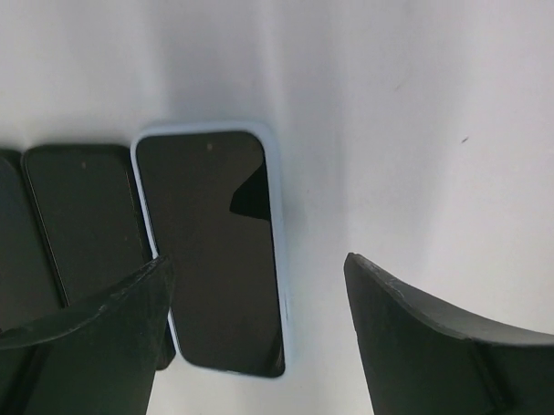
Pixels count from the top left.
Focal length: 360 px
Q1. Estimate how much forward motion is left before the fingertips come level with the phone @ 208,177. Use a full sentence.
A1. The remaining forward travel before the fingers are even with the phone @ 208,177 is 4.6cm.

Q2. For this frame, decide whether the end effector is aligned with the phone @ 208,177 to within 5cm.
A2. yes

